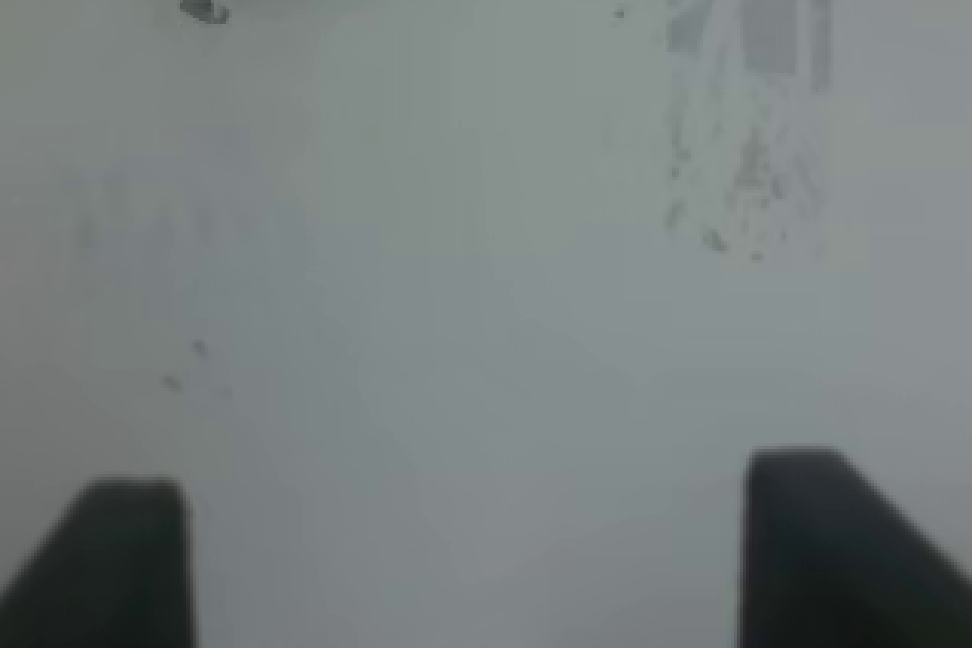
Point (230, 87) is 0 inches above the work surface.
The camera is 14 inches above the work surface.
